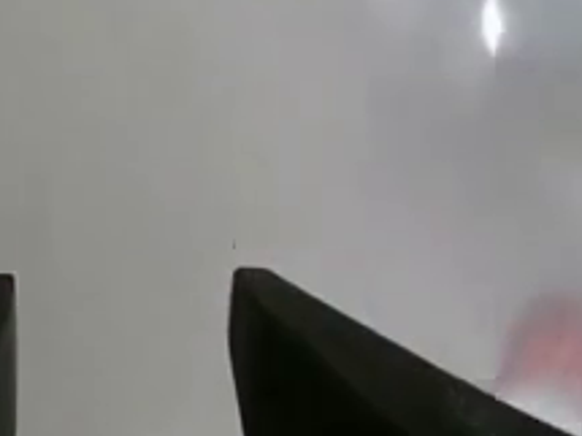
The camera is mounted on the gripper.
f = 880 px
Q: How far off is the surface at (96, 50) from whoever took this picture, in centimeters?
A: 28.0 cm or so.
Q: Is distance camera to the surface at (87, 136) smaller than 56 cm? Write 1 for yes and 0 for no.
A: 1
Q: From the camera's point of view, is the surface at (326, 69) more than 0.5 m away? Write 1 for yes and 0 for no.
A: 0
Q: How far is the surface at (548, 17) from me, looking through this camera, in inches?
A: Around 9.2 in.
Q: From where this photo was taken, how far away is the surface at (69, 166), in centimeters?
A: About 29.2 cm.
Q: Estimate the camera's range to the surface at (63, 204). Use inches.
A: Maybe 11.6 in.
